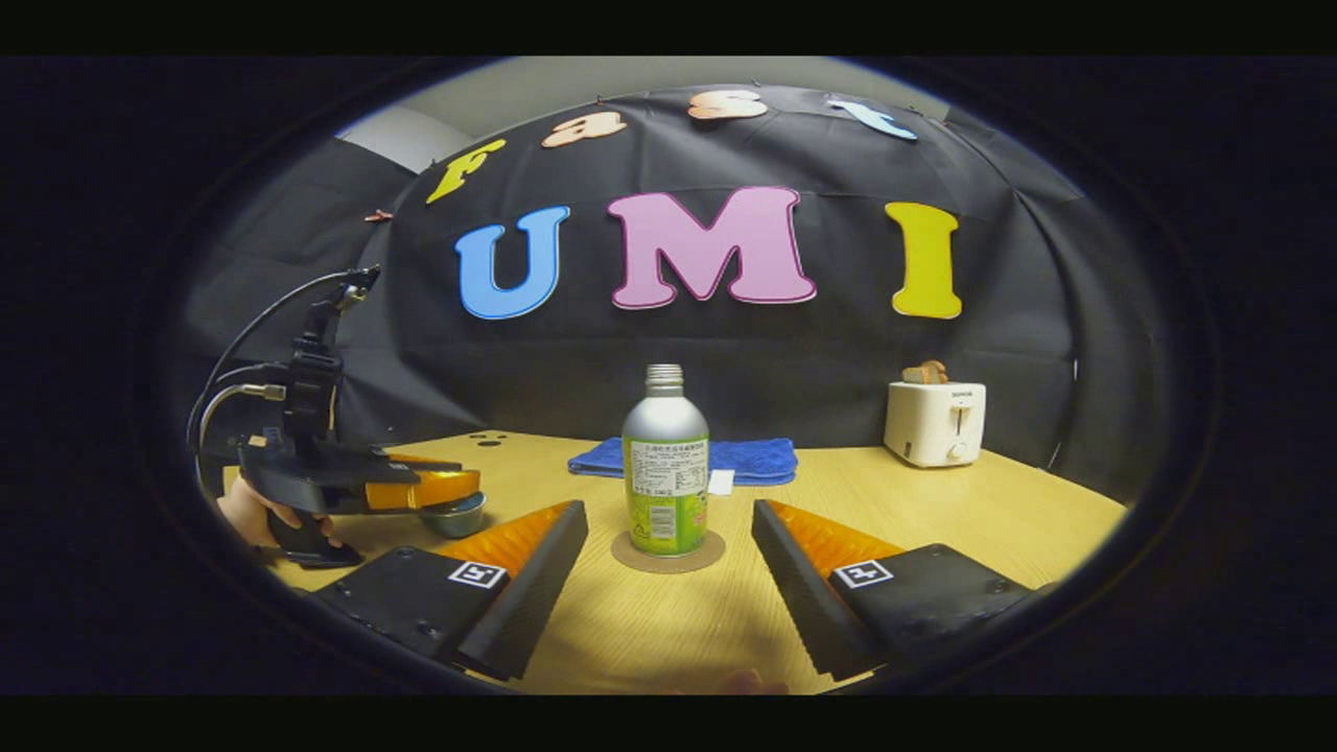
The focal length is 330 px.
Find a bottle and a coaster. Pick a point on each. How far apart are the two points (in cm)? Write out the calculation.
Bottle: pixel (665, 460), depth ≈ 23.4 cm
Coaster: pixel (671, 563), depth ≈ 23.4 cm
Difference across the image ≈ 10.3 cm
Depth difference = 23.4 − 23.4 = 0.0 cm
Total distance = √(difference across the image² + depth difference²) = √(10.3² + 0.0²) = 10.3 cm
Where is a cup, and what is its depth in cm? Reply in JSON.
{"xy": [455, 515], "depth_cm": 22.2}
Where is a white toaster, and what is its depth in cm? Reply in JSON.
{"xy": [934, 421], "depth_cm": 35.3}
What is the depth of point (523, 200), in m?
0.578
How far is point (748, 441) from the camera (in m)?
0.609
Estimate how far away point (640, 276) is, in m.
0.585
